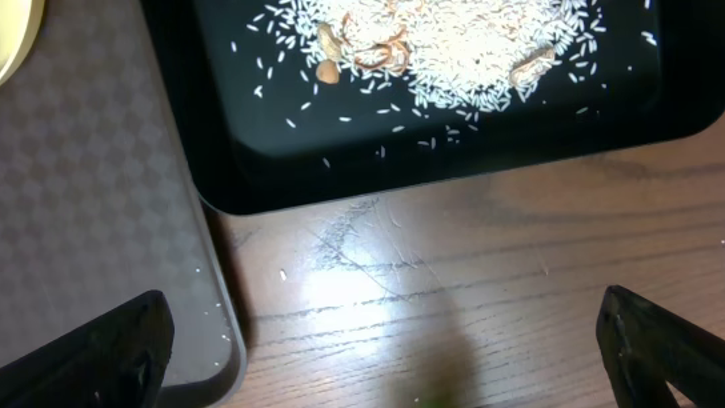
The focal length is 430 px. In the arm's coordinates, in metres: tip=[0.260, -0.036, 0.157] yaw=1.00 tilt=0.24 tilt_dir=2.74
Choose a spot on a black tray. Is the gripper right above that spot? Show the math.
Black tray: at (260, 171)
Spot straight below the gripper: (387, 183)
Gap right in the picture ≈ -0.078 m
Gap up in the picture ≈ 0.000 m
Picture right, in the arm's axes = (cos(yaw), sin(yaw)) = (cos(1.00), sin(1.00)) = (0.540, 0.841)
Picture up, in the arm's axes = (-sin(yaw), cos(yaw)) = (-0.841, 0.540)
Move = gap right × picture right + gap up × picture up = -0.078 × (0.540, 0.841) + 0.000 × (-0.841, 0.540) = (-0.042, -0.066) m
Target = tip + move = (0.260, -0.036) + (-0.042, -0.066) = (0.218, -0.102) m
Length of the move = √((-0.042)² + (-0.066)²) = 0.078 m
Lined up (within 0.02 m)? 0.078 ≥ 0.02, so no
